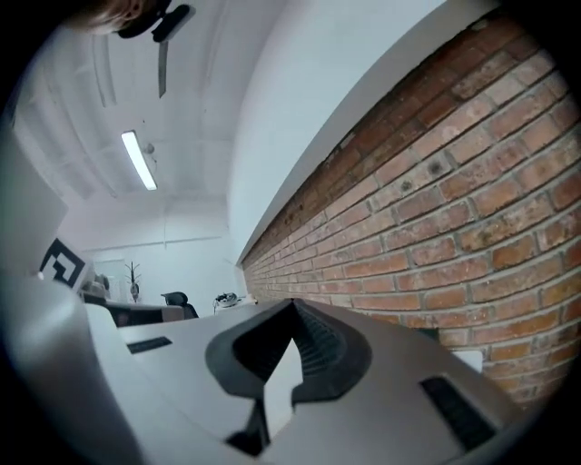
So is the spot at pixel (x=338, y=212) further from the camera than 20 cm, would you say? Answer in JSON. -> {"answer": true}
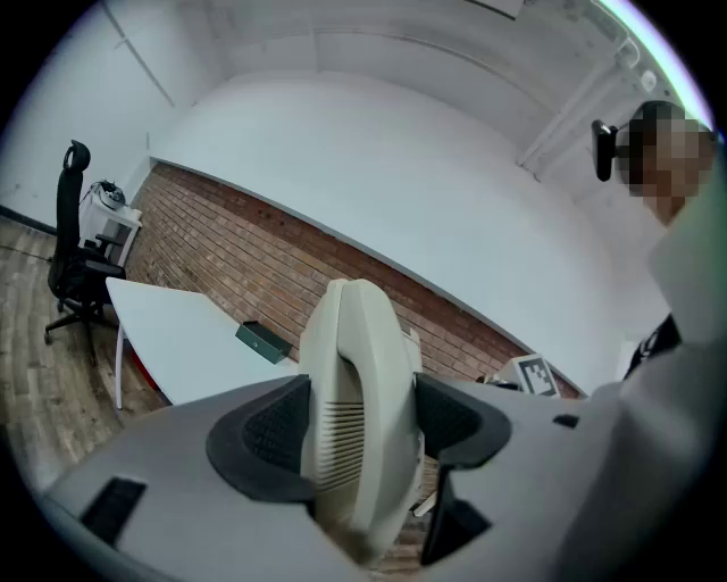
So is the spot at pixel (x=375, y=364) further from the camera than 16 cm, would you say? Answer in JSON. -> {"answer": false}
